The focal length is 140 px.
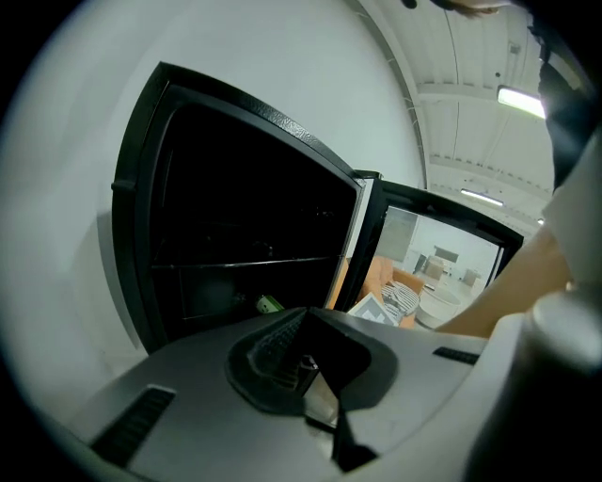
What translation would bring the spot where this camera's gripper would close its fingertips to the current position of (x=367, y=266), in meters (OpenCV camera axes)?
(0.134, 0.008, 0.188)

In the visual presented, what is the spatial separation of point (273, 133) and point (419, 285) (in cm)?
207.1

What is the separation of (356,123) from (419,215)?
816mm

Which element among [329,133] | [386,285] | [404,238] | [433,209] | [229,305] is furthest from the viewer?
[386,285]

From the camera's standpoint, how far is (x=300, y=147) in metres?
0.164

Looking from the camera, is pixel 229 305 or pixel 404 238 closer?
pixel 404 238

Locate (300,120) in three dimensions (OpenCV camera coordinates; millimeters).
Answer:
(-12, -495, 492)

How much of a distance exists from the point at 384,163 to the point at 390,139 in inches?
11.60

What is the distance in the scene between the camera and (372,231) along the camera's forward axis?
276mm

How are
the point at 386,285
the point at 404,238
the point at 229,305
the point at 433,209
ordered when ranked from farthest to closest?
the point at 386,285 → the point at 229,305 → the point at 404,238 → the point at 433,209

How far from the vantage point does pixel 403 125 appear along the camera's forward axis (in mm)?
1237

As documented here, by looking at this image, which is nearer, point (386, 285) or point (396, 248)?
point (396, 248)

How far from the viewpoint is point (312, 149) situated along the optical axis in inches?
7.01

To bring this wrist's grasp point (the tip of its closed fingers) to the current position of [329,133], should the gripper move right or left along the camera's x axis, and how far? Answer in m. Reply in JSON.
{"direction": "right", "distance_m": 0.124}

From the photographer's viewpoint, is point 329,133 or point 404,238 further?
point 329,133

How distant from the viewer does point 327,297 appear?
1.189 ft

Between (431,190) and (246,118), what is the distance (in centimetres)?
522.1

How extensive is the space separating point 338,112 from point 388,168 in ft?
2.892

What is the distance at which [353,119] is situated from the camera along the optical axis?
2.229 feet

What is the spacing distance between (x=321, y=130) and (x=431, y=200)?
1.940 feet

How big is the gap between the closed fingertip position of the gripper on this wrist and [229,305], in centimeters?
43.1

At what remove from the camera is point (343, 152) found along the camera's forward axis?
0.722 metres

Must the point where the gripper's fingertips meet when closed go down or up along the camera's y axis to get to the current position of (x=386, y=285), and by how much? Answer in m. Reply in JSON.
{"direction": "down", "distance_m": 0.473}

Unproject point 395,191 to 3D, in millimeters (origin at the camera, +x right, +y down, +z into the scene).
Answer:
(184, -96, 248)

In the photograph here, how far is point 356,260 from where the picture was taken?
288mm

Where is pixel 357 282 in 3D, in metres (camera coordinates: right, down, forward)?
(0.122, 0.097, 0.299)

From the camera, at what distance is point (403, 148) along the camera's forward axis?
1363mm
